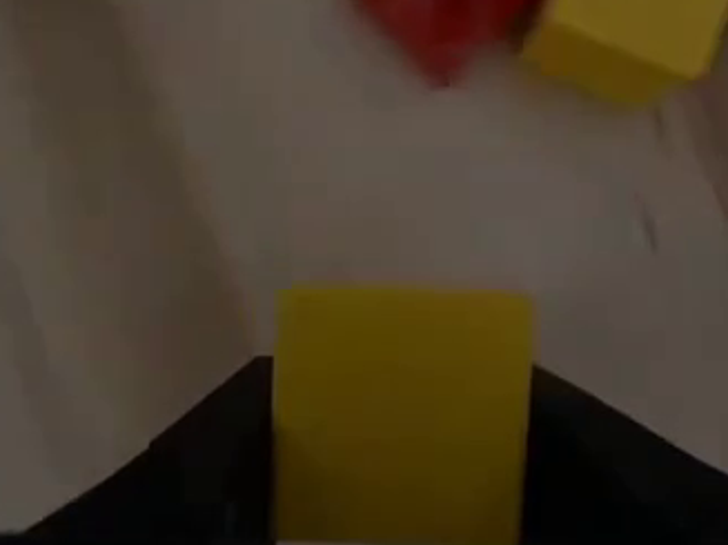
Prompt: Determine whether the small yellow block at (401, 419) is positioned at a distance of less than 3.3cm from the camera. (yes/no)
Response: no

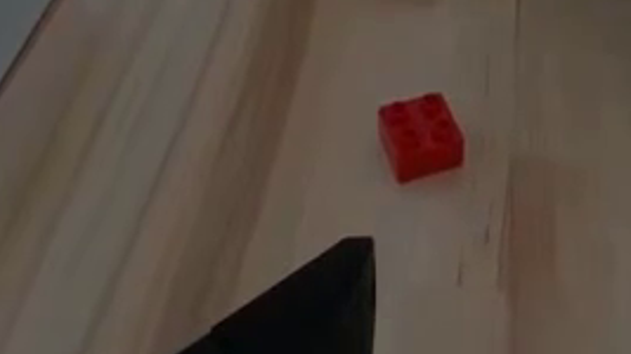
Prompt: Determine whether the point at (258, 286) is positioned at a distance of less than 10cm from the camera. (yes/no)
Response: no

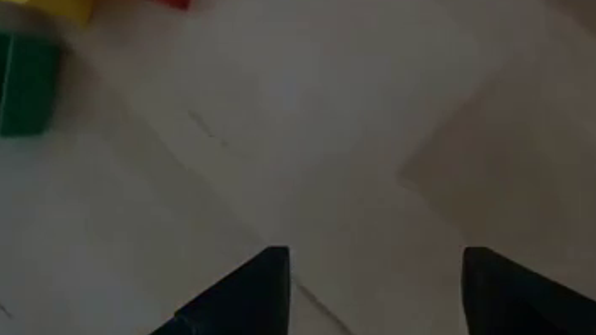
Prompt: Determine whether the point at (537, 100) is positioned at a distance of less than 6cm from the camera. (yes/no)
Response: no

